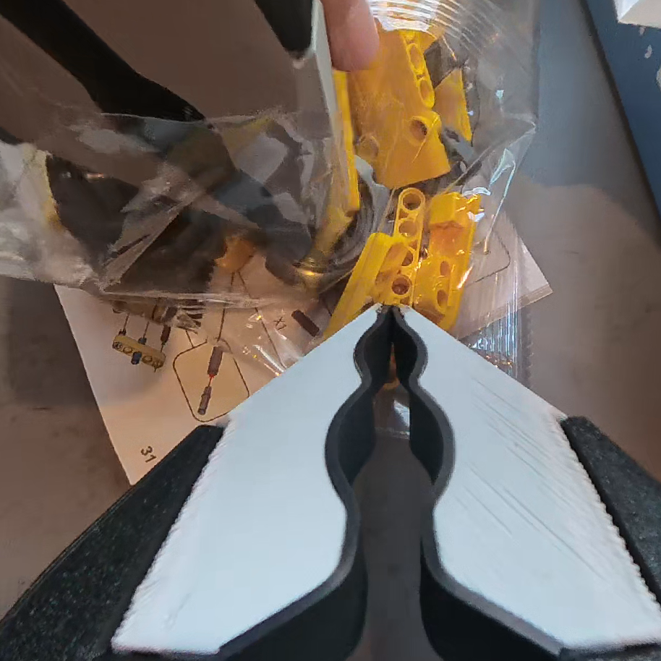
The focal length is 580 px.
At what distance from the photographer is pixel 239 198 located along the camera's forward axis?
12.6cm

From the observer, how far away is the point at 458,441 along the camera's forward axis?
0.090m

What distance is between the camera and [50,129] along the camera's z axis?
110mm

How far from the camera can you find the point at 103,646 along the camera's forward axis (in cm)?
6.4

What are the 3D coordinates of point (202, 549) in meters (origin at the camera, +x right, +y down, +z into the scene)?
(-0.016, 0.028, 0.075)

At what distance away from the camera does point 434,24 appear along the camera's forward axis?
0.146 meters

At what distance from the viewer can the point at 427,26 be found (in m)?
0.145

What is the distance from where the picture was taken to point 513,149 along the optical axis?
6.30 inches

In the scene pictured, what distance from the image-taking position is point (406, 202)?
0.155 m

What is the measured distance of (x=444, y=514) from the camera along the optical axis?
3.01 inches
